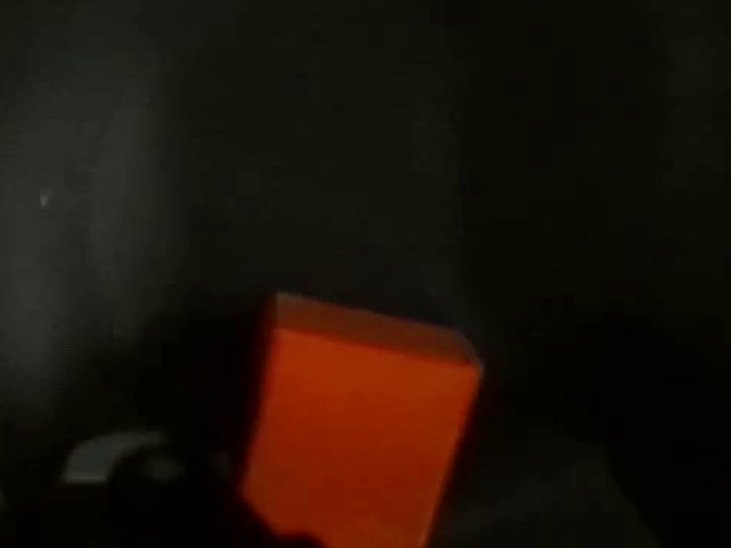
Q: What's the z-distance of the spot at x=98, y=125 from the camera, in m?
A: around 0.15 metres
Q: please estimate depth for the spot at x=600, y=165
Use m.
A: around 0.16 metres
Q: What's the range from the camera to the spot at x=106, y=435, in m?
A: around 0.15 metres
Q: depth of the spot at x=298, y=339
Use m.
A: around 0.14 metres
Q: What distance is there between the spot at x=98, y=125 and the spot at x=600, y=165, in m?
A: around 0.07 metres
